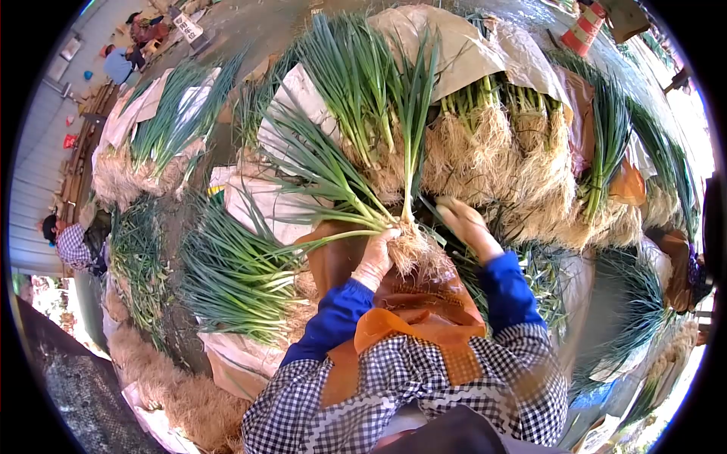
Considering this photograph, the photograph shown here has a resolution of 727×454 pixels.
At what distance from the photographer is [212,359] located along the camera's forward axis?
955mm

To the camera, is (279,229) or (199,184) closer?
(279,229)

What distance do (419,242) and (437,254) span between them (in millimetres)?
122

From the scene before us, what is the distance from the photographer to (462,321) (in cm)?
45.2

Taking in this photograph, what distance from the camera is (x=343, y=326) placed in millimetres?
409

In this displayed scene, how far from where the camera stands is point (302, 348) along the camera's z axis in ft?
1.26

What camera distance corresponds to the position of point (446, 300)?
0.51 m

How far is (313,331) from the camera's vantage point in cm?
41.9

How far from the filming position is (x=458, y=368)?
23.7cm

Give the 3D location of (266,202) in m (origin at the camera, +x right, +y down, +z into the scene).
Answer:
(-0.428, -0.119, 0.932)

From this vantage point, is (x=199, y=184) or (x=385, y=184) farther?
(x=199, y=184)

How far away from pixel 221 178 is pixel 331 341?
3.595ft

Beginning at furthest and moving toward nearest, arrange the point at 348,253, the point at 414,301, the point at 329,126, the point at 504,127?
1. the point at 329,126
2. the point at 348,253
3. the point at 414,301
4. the point at 504,127

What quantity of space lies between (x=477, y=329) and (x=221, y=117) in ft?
5.13

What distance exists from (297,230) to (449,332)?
2.485 ft

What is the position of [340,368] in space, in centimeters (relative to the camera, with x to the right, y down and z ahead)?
(-3.5, 18.6, 27.3)

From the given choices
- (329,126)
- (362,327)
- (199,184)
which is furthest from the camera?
(199,184)

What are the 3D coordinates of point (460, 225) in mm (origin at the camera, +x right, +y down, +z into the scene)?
(194, -10, 455)

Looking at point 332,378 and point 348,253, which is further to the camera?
point 348,253

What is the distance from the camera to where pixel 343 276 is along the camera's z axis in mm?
540

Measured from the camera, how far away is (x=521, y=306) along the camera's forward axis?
356 millimetres

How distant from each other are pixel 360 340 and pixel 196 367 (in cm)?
147.8

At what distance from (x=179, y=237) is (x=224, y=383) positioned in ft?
2.97
